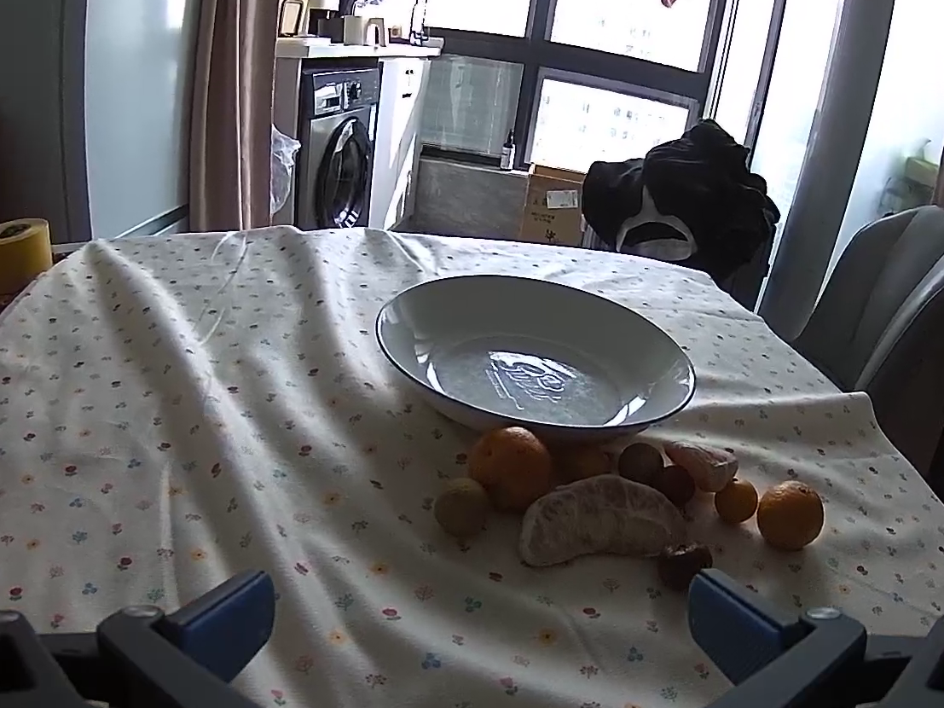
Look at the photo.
Q1. Suppose something hits the yellow tape roll at (x=12, y=253) on the side opposite the kumquat at (x=737, y=501). Does the yellow tape roll at (x=12, y=253) move right or left in the image?
A1. right

Q2. A robot ignoring depth compares the image sizes of the yellow tape roll at (x=12, y=253) and the greenish round fruit at (x=462, y=505). Would it underestimate or overestimate the true size of the greenish round fruit at (x=462, y=505) relative to the yellow tape roll at (x=12, y=253)?
A2. overestimate

Q3. Between the claim that the greenish round fruit at (x=462, y=505) is further left than the kumquat at (x=737, y=501) and the claim that the kumquat at (x=737, y=501) is further left than the greenish round fruit at (x=462, y=505), which is mistaken, the first claim or the second claim?
A3. the second claim

Q4. If you listed the objects in the order a Hebrew reader scans a line, which comes last, the yellow tape roll at (x=12, y=253) or the peeled pomelo wedge at (x=599, y=520)?
A4. the yellow tape roll

Q5. Is the sign of range_to(the greenish round fruit at (x=462, y=505)) minus range_to(the yellow tape roll at (x=12, y=253)) negative or positive?
A5. negative

